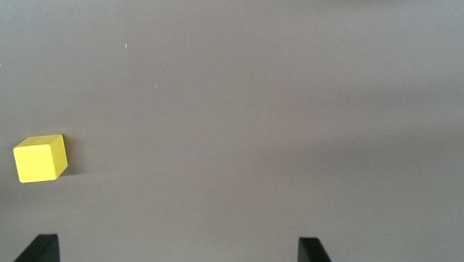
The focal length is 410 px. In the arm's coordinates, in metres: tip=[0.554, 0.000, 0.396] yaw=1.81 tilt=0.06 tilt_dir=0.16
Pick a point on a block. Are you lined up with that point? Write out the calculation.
Block: pixel (39, 158)
Where the gripper would land: (199, 92)
Gap right in the picture ≈ -0.207 m
Gap up in the picture ≈ -0.075 m
Picture right, in the arm's axes = (cos(yaw), sin(yaw)) = (cos(1.81), sin(1.81)) = (-0.237, 0.972)
Picture up, in the arm's axes = (-sin(yaw), cos(yaw)) = (-0.972, -0.237)
Move = gap right × picture right + gap up × picture up = -0.207 × (-0.237, 0.972) + (-0.075) × (-0.972, -0.237) = (0.122, -0.183) m
Goal = tip + move = (0.554, 0.000) + (0.122, -0.183) = (0.676, -0.183) m
Distance to move = √(0.122² + (-0.183)²) = 0.220 m
Lined up (within 0.02 m)? 0.220 ≥ 0.02, so no
